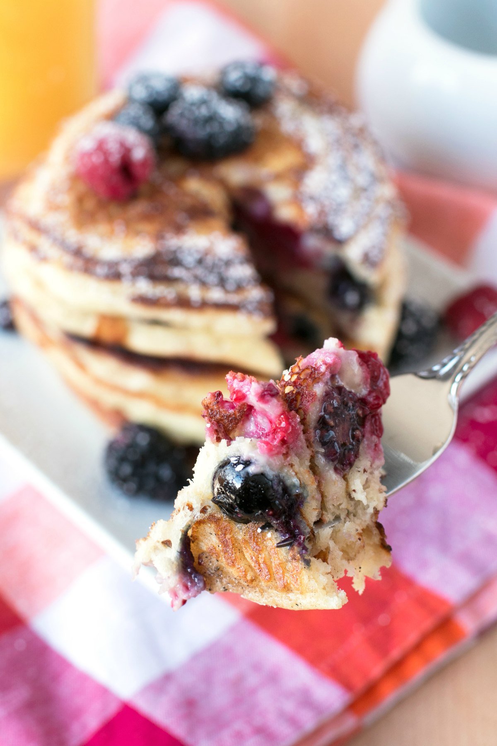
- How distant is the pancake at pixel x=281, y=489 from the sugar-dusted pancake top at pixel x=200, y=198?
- About 0.137 m
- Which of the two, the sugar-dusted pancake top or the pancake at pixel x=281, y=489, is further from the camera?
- The sugar-dusted pancake top
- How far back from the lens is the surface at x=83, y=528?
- About 0.281 m
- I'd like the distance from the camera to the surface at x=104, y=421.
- About 0.311 m
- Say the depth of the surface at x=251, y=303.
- About 0.294 m
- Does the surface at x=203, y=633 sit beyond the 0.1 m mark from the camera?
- Yes
